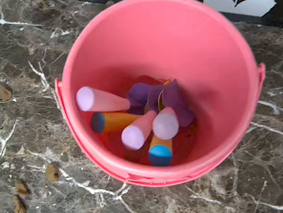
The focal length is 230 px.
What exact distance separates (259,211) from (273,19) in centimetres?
37.0

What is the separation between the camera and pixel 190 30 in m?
0.30

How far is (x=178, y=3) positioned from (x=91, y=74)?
136 mm

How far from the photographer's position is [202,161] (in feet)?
0.72

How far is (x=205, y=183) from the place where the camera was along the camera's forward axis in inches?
15.17

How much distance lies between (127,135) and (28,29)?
398 millimetres

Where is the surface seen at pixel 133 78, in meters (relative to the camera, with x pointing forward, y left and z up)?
(0.388, 0.016, 0.044)

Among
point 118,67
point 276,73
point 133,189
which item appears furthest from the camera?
point 276,73

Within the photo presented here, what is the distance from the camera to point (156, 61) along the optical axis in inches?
14.52

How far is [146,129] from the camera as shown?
0.820ft

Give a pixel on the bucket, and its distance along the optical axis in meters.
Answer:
(146, 22), 0.303 meters

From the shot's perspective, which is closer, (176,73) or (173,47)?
(173,47)

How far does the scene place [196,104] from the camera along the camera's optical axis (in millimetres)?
384

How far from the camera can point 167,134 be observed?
225mm

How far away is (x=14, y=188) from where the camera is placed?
366 mm

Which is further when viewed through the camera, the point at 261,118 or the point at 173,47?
the point at 261,118

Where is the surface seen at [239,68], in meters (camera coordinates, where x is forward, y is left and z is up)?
(0.265, -0.105, 0.038)

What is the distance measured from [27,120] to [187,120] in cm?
29.6
